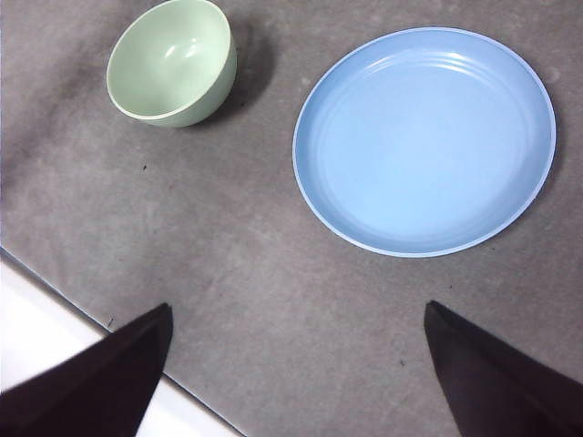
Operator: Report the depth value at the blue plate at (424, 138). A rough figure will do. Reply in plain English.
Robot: Relative to the camera, the blue plate at (424, 138) sits at a depth of 35 centimetres.
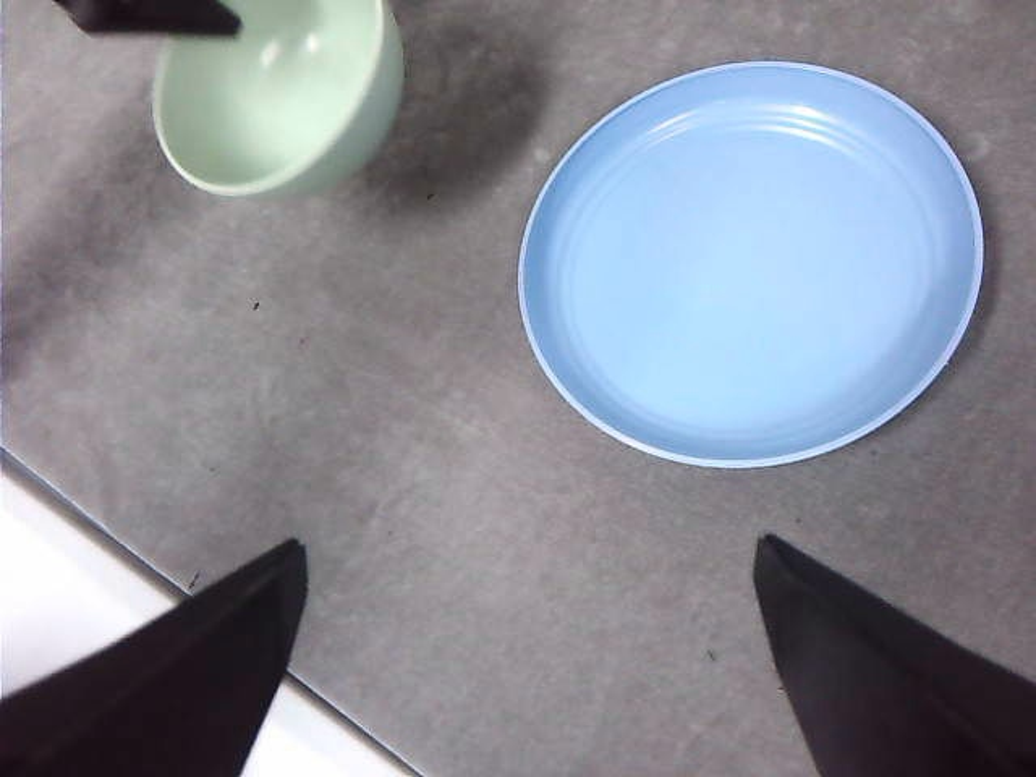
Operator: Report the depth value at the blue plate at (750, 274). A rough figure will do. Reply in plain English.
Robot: Relative to the camera, the blue plate at (750, 274) sits at a depth of 35 centimetres.
